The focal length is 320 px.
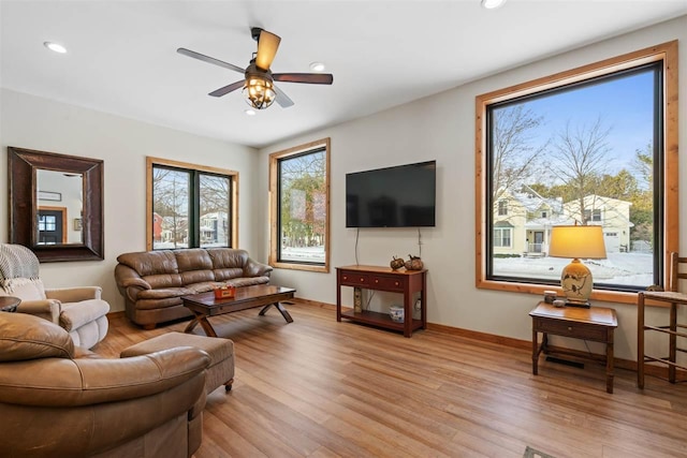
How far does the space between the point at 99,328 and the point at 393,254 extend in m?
3.44

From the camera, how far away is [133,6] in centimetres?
239

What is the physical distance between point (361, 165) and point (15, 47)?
3.79 m

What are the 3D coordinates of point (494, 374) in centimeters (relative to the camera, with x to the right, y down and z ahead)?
(126, 122, 264)

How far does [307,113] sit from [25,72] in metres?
3.07

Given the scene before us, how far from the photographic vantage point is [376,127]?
177 inches

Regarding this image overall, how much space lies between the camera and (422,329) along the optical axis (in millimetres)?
3873

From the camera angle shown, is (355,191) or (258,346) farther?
(355,191)

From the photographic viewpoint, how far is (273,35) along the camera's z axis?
94.7 inches

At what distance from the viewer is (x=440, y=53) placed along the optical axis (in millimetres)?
3008

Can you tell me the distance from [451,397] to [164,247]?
4.77 m

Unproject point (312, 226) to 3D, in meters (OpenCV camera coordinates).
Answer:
(-0.53, -0.04, 5.46)

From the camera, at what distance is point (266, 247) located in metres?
6.22

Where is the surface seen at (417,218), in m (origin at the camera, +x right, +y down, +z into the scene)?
(0.91, -0.13, 3.93)

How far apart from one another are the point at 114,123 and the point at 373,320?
4561mm

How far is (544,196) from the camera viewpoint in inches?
130

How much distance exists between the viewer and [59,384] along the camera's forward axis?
106 cm

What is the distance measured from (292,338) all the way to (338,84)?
2.95m

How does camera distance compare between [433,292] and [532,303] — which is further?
[433,292]

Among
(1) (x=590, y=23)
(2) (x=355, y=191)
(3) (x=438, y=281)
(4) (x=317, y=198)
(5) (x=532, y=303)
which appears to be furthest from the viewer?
(4) (x=317, y=198)

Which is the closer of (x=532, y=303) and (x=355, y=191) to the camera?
(x=532, y=303)

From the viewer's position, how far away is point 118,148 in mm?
4586

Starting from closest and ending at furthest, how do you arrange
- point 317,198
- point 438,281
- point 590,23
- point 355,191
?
point 590,23, point 438,281, point 355,191, point 317,198
